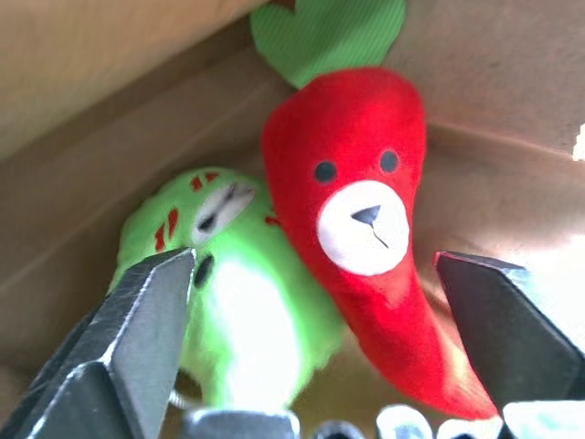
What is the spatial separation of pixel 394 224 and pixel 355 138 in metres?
0.029

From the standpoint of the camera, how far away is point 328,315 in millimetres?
125

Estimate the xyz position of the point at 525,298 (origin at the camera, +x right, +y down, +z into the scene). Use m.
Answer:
(0.047, 0.016, 0.071)

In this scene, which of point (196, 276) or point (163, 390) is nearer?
point (163, 390)

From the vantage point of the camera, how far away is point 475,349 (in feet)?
0.286

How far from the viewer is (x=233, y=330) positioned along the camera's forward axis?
114mm

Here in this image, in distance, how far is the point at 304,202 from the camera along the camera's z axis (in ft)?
0.370

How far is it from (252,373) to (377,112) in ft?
0.292

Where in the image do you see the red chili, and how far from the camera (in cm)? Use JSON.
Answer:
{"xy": [366, 219], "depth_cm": 10.8}

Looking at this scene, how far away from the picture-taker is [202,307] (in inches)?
4.57

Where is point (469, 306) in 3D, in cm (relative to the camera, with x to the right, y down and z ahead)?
(4.6, 2.2, 9.0)

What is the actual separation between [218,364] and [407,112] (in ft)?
0.331

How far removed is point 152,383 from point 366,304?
6.4 centimetres

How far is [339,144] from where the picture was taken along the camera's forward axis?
0.363 feet

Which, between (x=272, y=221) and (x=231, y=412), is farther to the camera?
(x=272, y=221)

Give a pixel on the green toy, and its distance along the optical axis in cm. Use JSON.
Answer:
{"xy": [228, 302], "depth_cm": 11.6}

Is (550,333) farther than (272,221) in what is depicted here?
No

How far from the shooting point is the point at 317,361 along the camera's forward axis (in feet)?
0.399

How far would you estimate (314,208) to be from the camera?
0.111m
